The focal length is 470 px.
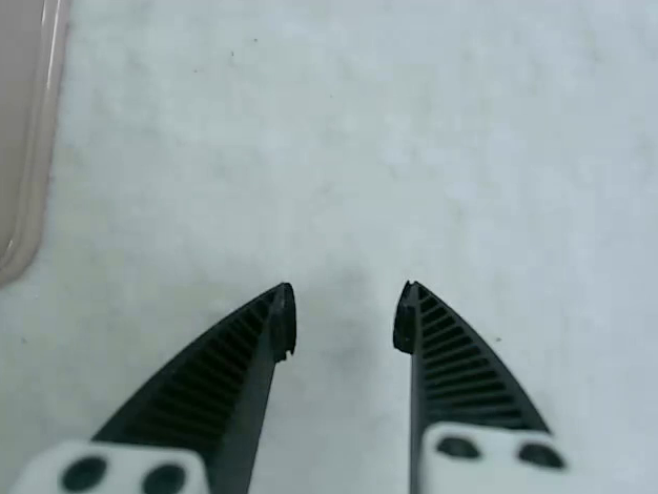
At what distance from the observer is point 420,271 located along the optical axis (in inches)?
8.56

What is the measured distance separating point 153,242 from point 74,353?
0.055 m

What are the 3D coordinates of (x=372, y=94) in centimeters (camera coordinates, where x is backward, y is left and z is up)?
(-22.2, -2.0, 7.2)

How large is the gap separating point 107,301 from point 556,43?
24.3cm

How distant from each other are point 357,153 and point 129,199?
0.102m

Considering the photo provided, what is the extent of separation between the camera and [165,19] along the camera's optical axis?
8.29 inches

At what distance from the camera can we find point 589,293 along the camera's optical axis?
0.225 meters

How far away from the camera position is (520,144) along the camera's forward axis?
230 mm

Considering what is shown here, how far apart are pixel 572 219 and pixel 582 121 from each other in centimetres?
5.0

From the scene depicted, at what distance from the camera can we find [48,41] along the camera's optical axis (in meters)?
0.189

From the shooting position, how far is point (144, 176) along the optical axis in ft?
0.669

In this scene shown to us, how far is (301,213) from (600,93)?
16.2 cm

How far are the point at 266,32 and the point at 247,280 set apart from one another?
112 mm

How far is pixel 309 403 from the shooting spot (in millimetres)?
208

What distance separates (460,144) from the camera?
22.7 cm

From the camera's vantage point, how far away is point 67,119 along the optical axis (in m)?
0.203

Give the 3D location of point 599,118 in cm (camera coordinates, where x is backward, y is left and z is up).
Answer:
(-23.3, -13.4, 6.4)

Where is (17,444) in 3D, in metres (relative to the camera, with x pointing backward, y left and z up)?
(-0.184, 0.120, -0.076)
